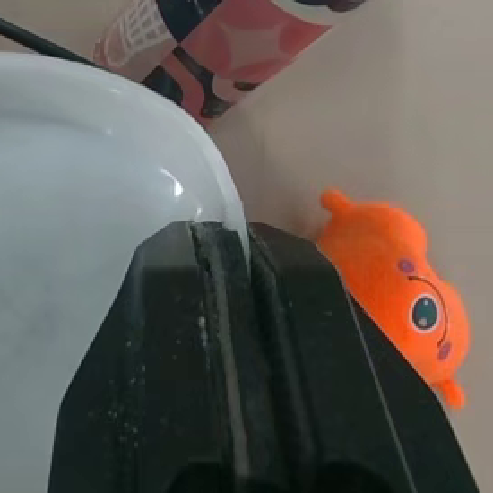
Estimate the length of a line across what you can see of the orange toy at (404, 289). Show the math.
Physical size ≈ 9.3 cm
Opposite edges: (343, 194), (456, 369)
Size in the image = √((456 − 343)² + (369 − 194)²) = 208 px
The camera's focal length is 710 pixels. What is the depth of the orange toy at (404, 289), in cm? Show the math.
Distance from the camera = focal length × physical size ÷ size in the image = 710 × 9.3 ÷ 208 = 31.7 cm
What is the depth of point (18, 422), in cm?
9.5
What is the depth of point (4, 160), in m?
0.103
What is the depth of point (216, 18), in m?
0.262
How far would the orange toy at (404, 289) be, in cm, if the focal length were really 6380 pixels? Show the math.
Distance from the camera = focal length × physical size ÷ size in the image = 6380 × 9.3 ÷ 208 = 285.3 cm
